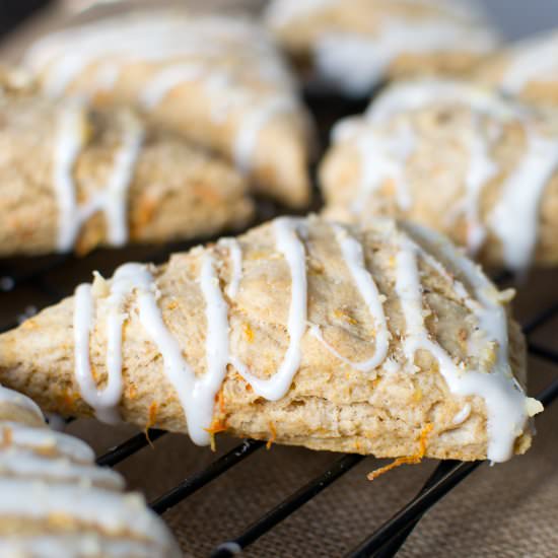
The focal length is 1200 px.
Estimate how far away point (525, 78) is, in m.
0.389
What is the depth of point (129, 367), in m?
0.239
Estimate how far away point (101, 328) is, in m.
0.240
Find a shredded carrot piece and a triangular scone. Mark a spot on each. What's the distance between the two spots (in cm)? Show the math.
Shredded carrot piece: at (408, 458), depth ≈ 23.7 cm
Triangular scone: at (192, 86), depth ≈ 37.5 cm
Gap across the image ≈ 10.9 cm
Depth gap = 37.5 − 23.7 = 13.8 cm
Straight-line distance = √(gap across the image² + depth gap²) = √(10.9² + 13.8²) = 17.6 cm
